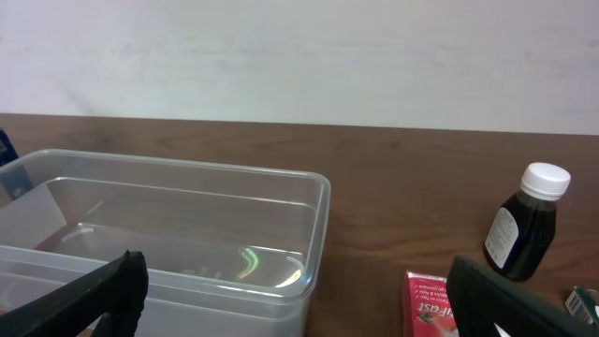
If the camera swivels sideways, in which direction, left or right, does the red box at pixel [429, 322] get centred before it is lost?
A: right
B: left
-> A
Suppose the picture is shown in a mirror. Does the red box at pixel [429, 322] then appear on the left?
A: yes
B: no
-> A
